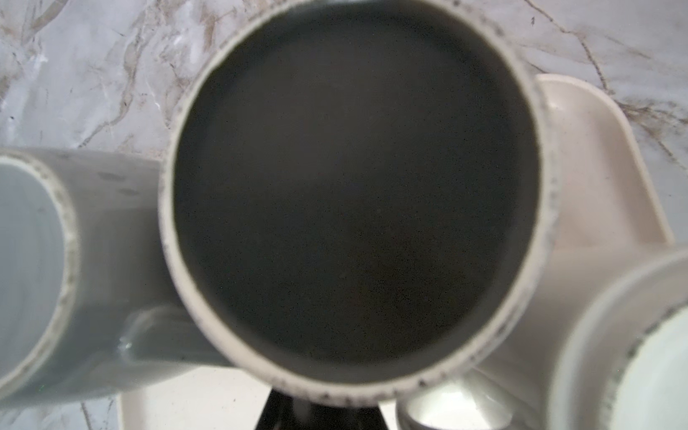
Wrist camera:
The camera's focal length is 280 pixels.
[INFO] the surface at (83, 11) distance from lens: 7.6 inches
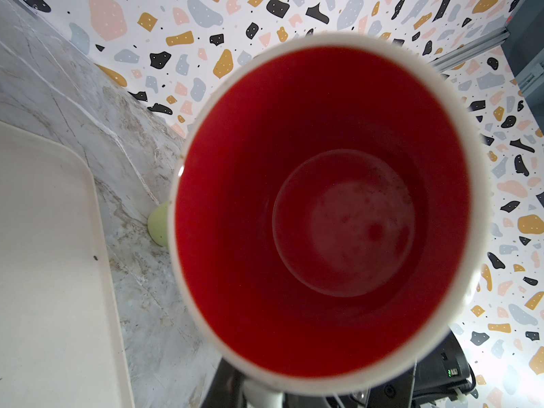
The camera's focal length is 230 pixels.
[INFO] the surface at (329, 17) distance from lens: 19.4 inches
